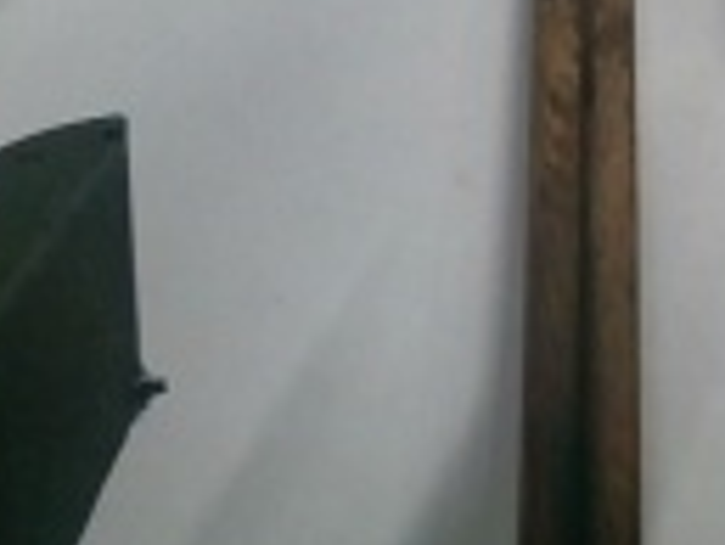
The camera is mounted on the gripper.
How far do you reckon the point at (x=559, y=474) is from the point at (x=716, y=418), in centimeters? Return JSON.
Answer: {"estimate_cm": 2.0}
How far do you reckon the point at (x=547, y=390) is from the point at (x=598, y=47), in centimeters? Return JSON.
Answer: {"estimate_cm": 4.6}
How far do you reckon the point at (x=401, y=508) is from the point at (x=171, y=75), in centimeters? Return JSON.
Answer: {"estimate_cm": 6.0}
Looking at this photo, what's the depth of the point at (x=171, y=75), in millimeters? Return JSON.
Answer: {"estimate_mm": 153}
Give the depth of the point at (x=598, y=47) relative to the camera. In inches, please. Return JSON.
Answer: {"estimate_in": 6.1}
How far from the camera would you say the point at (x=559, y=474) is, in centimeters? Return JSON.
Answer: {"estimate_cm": 13.5}
